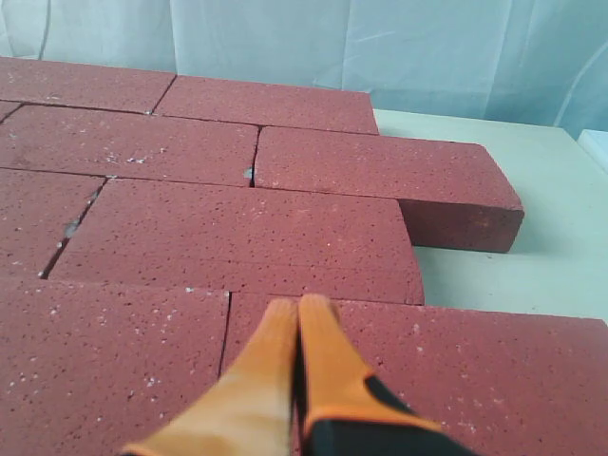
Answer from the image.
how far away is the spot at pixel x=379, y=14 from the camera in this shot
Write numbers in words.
twenty-four inches
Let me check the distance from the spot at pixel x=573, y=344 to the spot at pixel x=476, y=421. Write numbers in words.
four inches
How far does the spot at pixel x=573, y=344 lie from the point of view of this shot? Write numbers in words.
eleven inches
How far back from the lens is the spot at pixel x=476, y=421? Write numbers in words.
nine inches
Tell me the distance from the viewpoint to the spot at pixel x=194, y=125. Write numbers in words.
nineteen inches
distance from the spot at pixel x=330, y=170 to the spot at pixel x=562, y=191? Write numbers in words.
eleven inches
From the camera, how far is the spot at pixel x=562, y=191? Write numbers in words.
twenty-one inches
